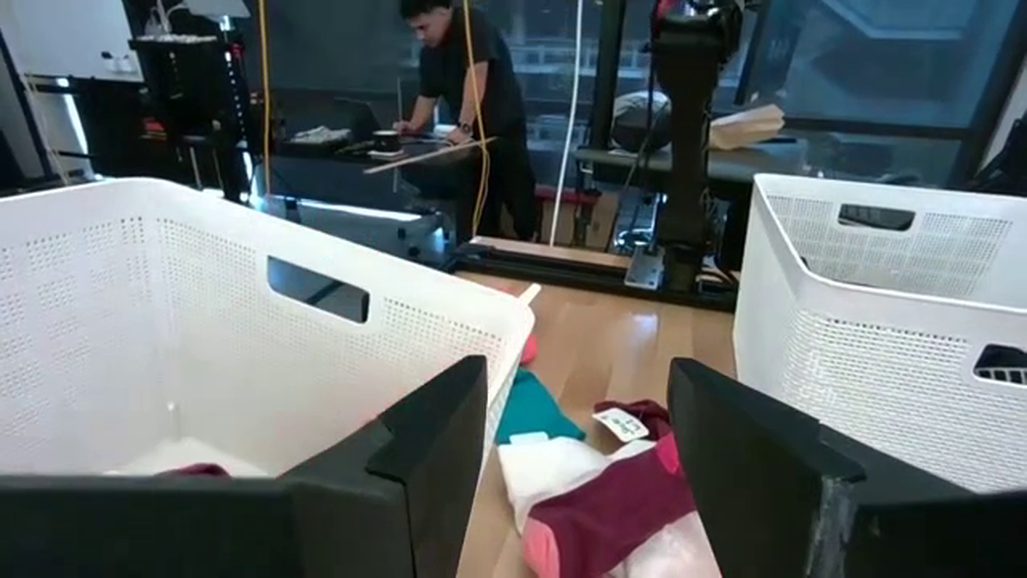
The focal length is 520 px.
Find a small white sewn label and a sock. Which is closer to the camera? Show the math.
Small white sewn label: at (615, 418), depth ≈ 50.5 cm
Sock: at (589, 524), depth ≈ 37.0 cm
Comparison: 37.0 < 50.5
Answer: sock
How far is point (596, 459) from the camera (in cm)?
44.8
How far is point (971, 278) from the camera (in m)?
0.612
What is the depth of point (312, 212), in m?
3.565
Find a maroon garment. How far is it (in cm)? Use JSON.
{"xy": [647, 410], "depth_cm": 51.0}
